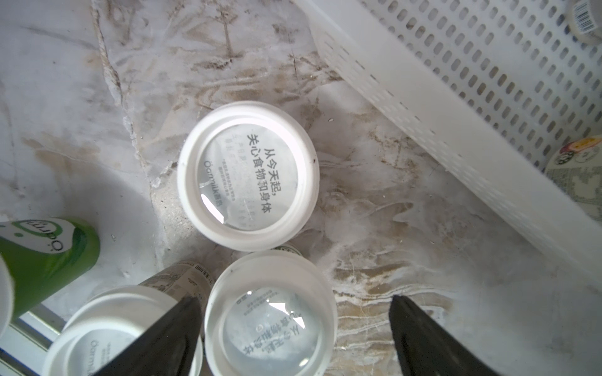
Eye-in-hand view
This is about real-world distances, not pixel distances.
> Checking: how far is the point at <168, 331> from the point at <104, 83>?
18.8 cm
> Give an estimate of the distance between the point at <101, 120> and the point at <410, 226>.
26.9 cm
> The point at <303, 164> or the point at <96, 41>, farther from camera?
the point at <96, 41>
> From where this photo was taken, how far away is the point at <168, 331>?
7.3 cm
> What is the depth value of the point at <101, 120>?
16.8 cm
